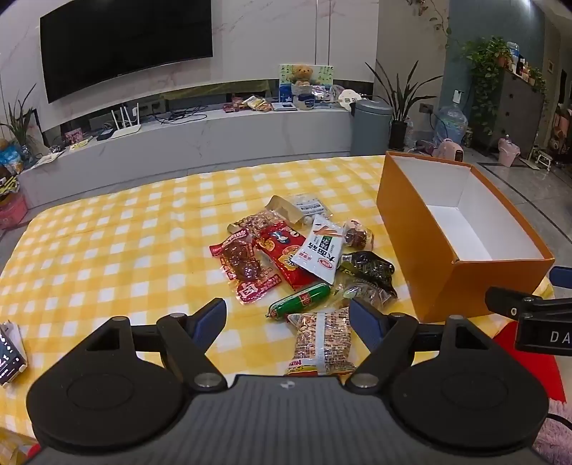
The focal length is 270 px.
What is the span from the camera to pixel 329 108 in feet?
5.230

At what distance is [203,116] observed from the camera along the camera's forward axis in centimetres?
146.8

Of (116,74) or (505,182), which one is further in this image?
(505,182)

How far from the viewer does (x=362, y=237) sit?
39.2 cm

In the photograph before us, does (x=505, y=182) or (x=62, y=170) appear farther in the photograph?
(x=505, y=182)

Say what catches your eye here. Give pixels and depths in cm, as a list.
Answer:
- yellow checked cloth (107, 258): 39.1 cm

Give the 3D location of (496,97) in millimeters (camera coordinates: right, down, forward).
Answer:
(1912, -1282, 1605)

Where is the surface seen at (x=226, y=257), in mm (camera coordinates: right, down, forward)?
(-90, 28, 390)

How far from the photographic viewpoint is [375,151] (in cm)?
158.0

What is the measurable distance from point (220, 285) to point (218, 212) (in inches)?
7.08

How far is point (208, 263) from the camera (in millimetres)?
389

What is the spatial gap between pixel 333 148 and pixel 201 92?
3.192 ft

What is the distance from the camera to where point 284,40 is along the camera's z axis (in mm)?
1392

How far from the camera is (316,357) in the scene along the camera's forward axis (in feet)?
0.790

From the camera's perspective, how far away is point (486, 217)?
41.6 cm

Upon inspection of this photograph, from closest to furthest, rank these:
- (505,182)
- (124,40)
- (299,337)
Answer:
(299,337)
(124,40)
(505,182)

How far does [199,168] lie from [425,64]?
6.472ft

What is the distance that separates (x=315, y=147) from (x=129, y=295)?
1565mm
